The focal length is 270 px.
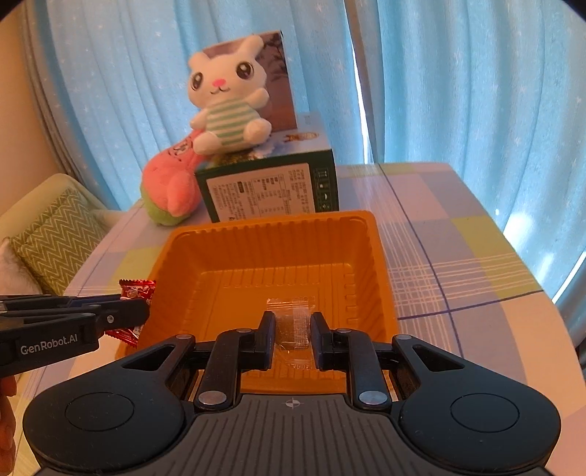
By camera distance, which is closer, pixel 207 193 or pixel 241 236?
pixel 241 236

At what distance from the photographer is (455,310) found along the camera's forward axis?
27.4 centimetres

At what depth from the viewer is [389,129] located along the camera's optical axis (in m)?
0.585

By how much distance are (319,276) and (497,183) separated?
1.868 feet

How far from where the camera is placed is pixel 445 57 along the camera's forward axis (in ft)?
1.347

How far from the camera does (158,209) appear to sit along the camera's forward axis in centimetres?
46.7

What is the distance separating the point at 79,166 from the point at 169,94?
2.680ft

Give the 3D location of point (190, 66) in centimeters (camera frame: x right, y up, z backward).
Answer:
(-16.4, 30.2, -34.8)

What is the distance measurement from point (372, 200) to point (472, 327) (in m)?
0.283

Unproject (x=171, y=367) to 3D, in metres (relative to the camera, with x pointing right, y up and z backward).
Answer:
(-0.034, -0.032, -0.068)

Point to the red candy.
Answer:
[137, 291]

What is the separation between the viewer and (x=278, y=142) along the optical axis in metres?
0.397

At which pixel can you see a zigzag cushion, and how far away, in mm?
[59, 234], 815 mm

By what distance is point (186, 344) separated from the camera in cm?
8.3

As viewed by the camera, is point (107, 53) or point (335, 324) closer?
point (335, 324)

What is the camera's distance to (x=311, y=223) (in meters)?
0.327

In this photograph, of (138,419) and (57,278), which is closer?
(138,419)

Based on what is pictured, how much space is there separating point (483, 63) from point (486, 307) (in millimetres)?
533

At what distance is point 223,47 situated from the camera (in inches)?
13.62

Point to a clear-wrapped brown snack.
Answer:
[293, 322]
